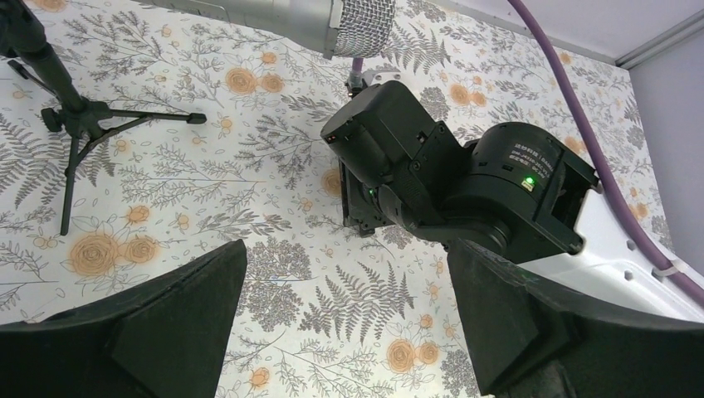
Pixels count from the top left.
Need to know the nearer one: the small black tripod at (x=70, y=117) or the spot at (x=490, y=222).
The spot at (x=490, y=222)
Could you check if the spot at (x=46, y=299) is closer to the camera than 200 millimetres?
No
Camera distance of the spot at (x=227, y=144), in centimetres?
Around 43.9 centimetres
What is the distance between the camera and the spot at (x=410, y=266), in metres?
Around 0.489 metres
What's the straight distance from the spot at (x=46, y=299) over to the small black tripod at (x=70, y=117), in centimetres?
Around 17.5 centimetres
